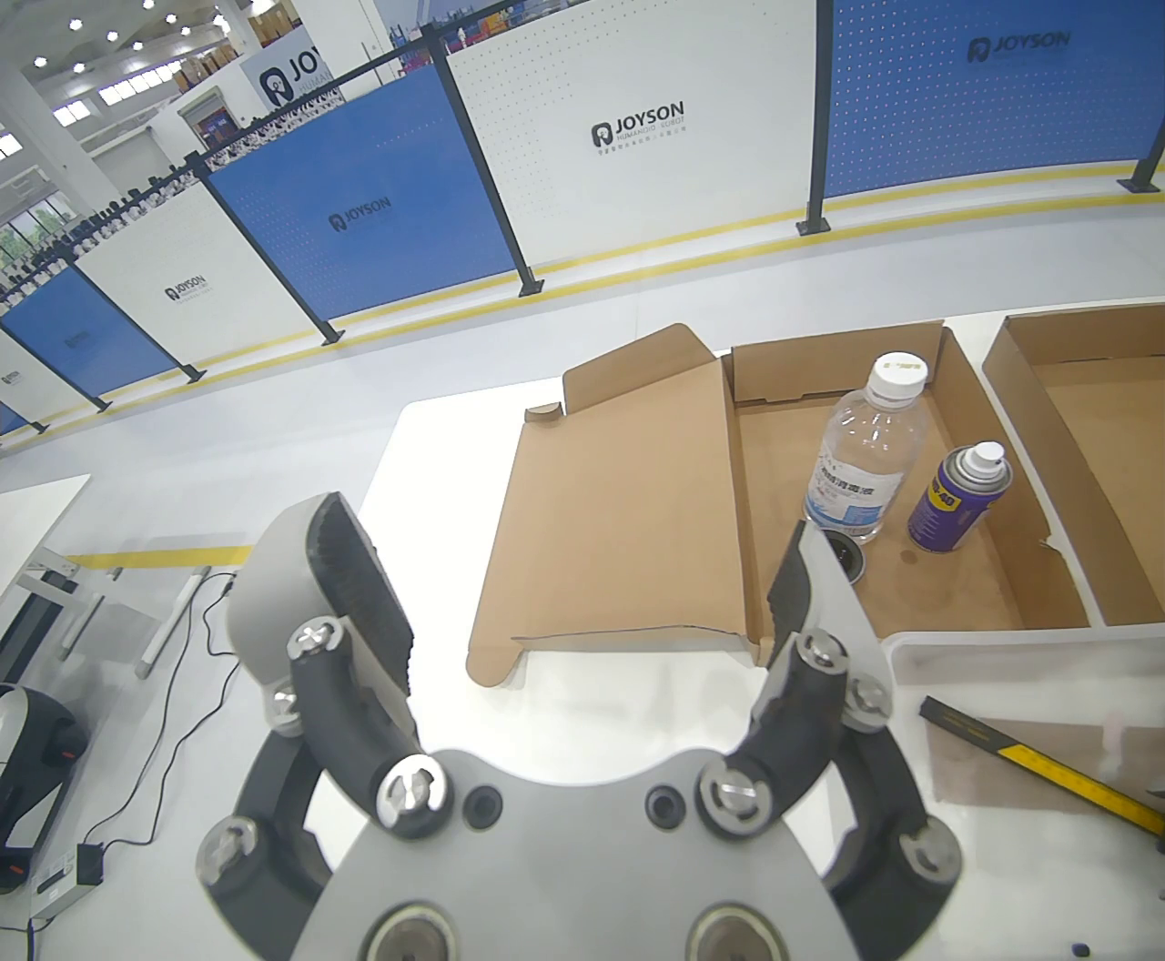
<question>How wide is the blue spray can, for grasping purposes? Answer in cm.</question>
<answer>Something like 4.4 cm.</answer>
